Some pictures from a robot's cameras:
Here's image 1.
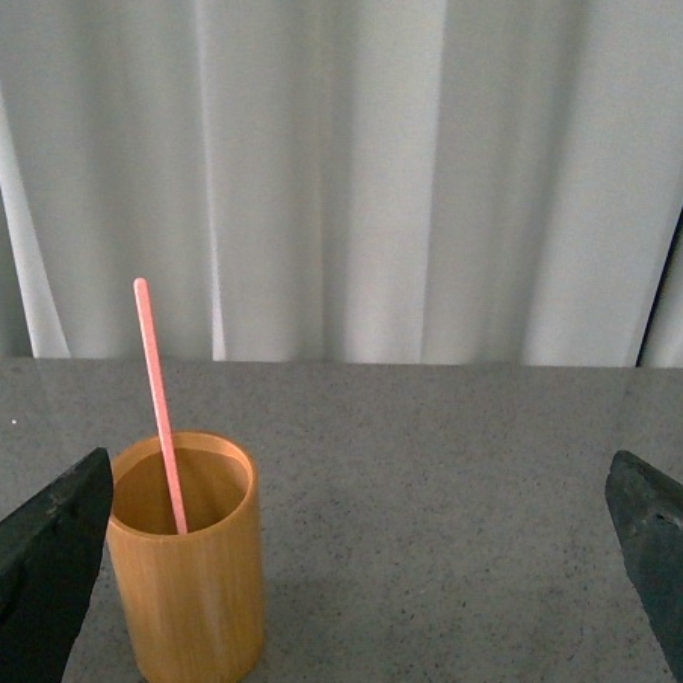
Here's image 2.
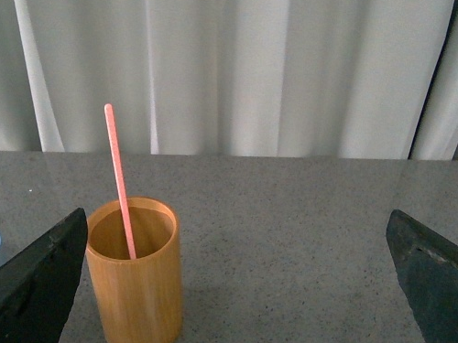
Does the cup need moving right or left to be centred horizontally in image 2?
Right.
